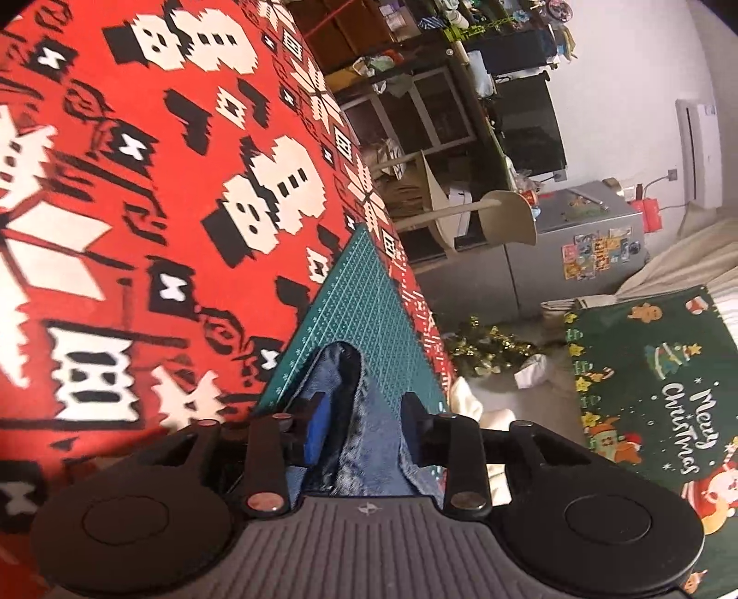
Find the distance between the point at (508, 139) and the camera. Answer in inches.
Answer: I'd estimate 65.7 in.
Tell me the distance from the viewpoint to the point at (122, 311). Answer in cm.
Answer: Maybe 10.4 cm.
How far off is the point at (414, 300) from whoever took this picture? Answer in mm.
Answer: It's about 443 mm away.
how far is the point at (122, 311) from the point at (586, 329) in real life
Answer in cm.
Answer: It comes to 167.8 cm.
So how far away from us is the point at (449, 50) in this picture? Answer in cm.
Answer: Roughly 107.1 cm.
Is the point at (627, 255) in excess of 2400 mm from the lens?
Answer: nope
